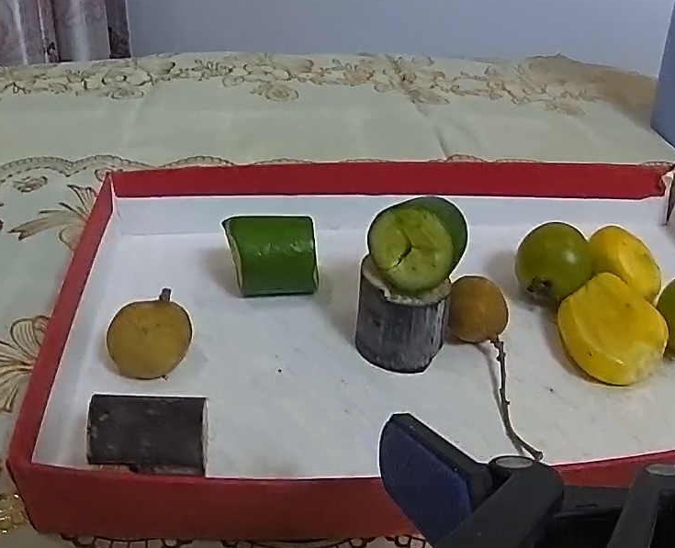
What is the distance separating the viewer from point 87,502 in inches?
6.84

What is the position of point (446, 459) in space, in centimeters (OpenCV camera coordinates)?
(2.0, 3.1, 11.5)

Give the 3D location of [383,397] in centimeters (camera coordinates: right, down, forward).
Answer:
(1.7, 4.4, 24.7)

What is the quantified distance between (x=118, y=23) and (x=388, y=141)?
99.0 cm

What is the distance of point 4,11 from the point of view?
807 mm

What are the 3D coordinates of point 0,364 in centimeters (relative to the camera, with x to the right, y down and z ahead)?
(-13.0, 3.7, 24.4)

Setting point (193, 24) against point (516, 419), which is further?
point (193, 24)

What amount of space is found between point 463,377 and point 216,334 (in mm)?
98

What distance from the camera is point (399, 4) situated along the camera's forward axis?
3.825 feet

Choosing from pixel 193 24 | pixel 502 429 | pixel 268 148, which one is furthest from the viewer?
pixel 193 24

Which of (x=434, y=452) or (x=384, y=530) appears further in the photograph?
(x=384, y=530)

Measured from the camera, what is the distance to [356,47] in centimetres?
121.7

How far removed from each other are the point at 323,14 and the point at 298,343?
1.055 metres

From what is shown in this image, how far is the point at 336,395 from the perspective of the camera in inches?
9.70

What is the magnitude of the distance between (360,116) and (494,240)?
0.183m

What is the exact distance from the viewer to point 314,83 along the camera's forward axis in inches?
21.23

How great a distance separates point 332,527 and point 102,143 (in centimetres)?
32.4

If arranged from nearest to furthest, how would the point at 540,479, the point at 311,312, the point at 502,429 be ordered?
the point at 540,479, the point at 502,429, the point at 311,312

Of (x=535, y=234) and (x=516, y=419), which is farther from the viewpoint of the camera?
(x=535, y=234)

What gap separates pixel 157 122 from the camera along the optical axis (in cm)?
45.9

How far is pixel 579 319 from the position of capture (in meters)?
0.270

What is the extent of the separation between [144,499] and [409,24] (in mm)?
1144

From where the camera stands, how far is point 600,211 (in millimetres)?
361
